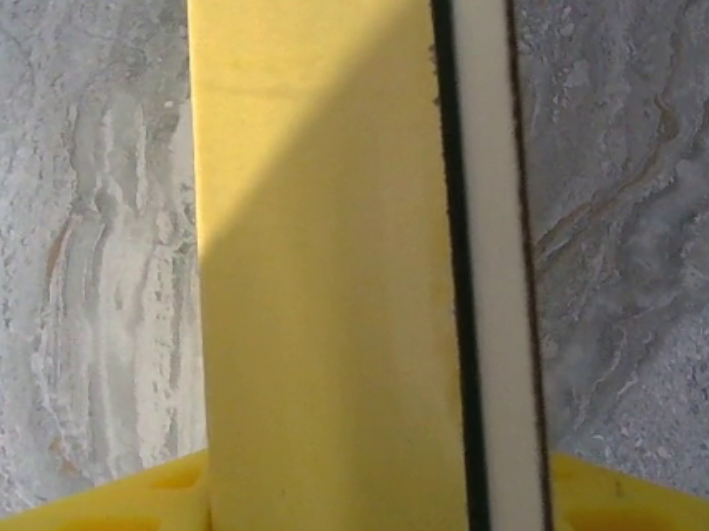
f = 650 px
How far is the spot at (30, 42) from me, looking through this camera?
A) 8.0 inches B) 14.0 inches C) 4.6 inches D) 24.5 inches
A)
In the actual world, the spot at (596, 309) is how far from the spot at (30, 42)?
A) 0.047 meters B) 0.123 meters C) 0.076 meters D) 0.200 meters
D)
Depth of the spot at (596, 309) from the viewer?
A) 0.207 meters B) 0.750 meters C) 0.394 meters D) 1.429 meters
A)
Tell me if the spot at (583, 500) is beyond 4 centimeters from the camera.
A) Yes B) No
A)
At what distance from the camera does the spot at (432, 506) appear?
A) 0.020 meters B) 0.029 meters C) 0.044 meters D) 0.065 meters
D)
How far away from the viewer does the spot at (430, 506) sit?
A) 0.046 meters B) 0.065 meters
B)
